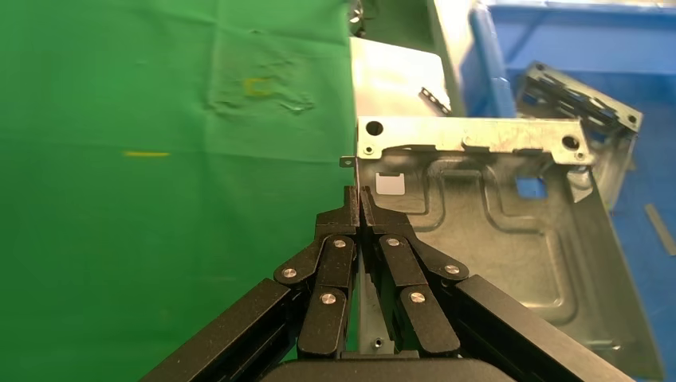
**distance camera the spot at (388, 224)
(in millimeters) Roughly is fine. Reply in plain English.**
The camera is 129 millimetres from the spot at (388, 224).

**distance camera the spot at (519, 69)
(in millimeters) Roughly is fine. Reply in plain English.**
The camera is 366 millimetres from the spot at (519, 69).

**distance camera the spot at (33, 216)
(in millimeters) Roughly is fine. Reply in plain English.**
The camera is 432 millimetres from the spot at (33, 216).

